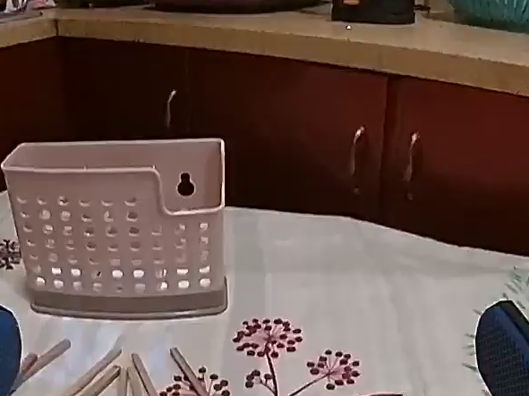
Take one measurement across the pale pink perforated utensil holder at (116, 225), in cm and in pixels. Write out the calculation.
Real span ≈ 15.9 cm
Edge pixels: (113, 142), (117, 318)
Span in the image = √((117 − 113)² + (318 − 142)²) = 176 px
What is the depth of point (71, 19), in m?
1.069
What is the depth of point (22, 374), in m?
0.393
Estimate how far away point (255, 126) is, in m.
0.877
